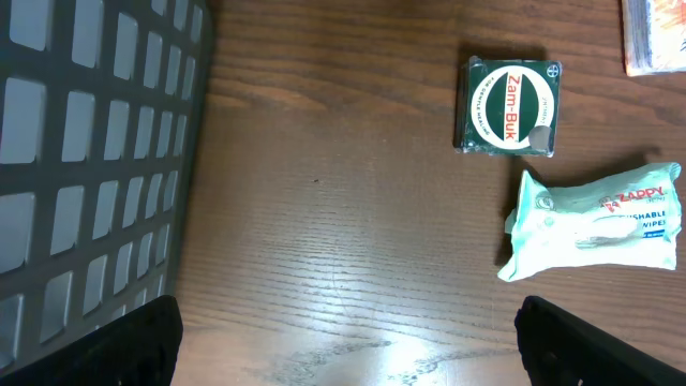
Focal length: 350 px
The depth of the green Zam-Buk tin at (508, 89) is 23.1 centimeters.
Relative to where the gripper currently aims, the green Zam-Buk tin lies 10.9 centimeters right and 3.3 centimeters up.
With respect to the gripper tips, the lateral displacement of the wipes pack is 17.1 centimeters right.
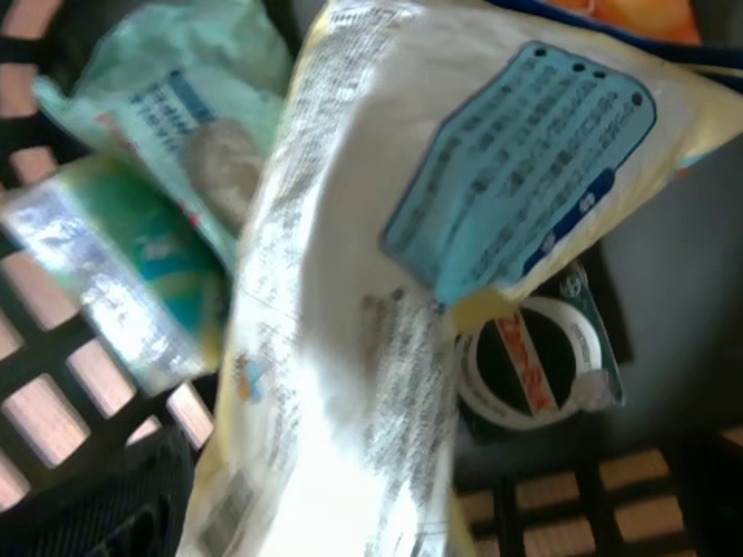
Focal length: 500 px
The depth of the packet at (107, 237) is 14.7 centimeters.
Relative to where the gripper currently aims, the packet at (107, 237) lies 9.4 centimeters left and 1.9 centimeters up.
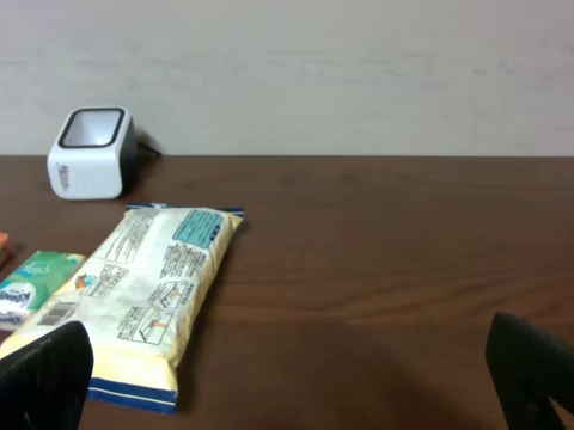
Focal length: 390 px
The depth of the long white snack bag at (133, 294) is 29.1 centimeters.
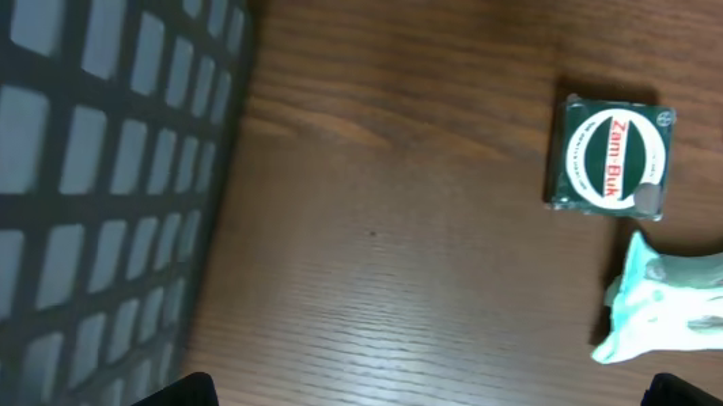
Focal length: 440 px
The depth of the green tin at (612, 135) is 24.4 centimeters.
